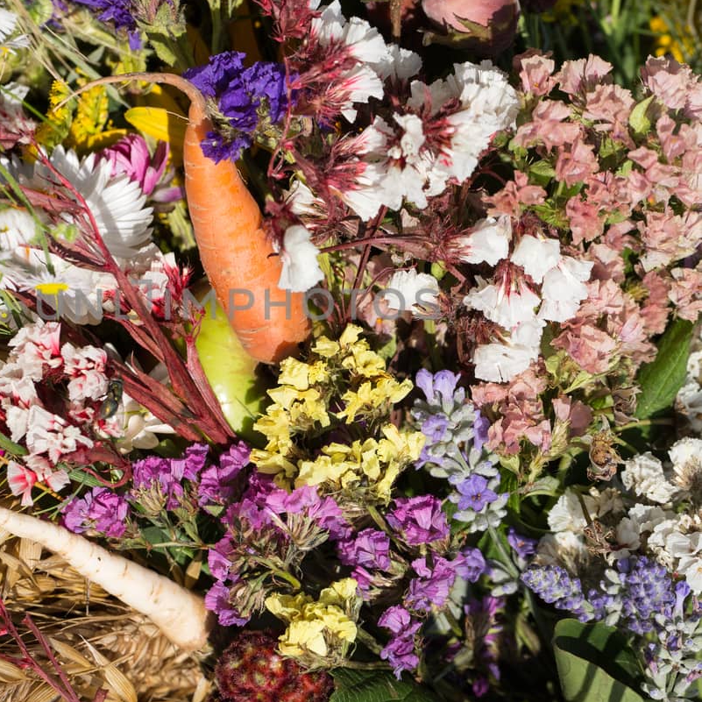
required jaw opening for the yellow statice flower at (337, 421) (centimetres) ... 3.6
